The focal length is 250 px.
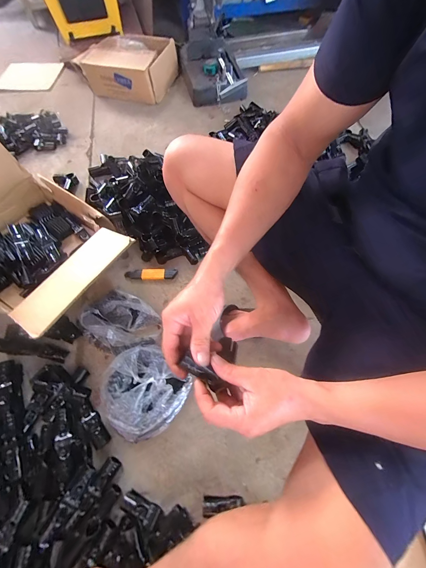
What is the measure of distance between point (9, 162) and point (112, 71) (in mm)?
657

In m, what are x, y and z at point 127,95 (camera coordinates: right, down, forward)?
(-0.372, -0.826, 1.088)

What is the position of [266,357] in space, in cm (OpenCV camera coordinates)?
(13.9, 18.8, 63.6)

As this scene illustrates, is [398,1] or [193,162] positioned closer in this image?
[398,1]

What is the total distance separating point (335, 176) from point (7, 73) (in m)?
1.918

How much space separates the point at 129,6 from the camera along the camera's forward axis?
1508 millimetres

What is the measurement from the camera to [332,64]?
0.841 feet

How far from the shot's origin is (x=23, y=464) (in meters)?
0.534

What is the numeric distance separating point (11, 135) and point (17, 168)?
46.7 centimetres

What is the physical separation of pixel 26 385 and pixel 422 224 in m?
0.858

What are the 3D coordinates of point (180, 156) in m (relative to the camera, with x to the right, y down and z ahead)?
(-0.062, -0.240, 0.467)

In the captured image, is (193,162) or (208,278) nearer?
(208,278)

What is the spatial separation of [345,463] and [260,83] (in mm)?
1476

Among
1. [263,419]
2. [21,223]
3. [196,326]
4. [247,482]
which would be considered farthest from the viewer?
[21,223]

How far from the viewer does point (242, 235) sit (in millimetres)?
372

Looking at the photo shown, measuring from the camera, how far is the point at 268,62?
123.7 cm

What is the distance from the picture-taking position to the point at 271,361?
63.0cm

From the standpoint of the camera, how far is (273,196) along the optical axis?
36.4 centimetres

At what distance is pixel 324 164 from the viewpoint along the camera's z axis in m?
0.441

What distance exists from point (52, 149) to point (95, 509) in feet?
4.030

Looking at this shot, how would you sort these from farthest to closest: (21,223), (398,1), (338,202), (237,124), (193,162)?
1. (237,124)
2. (21,223)
3. (193,162)
4. (338,202)
5. (398,1)

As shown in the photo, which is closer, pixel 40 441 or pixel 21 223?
pixel 40 441

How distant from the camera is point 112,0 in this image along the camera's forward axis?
1205mm
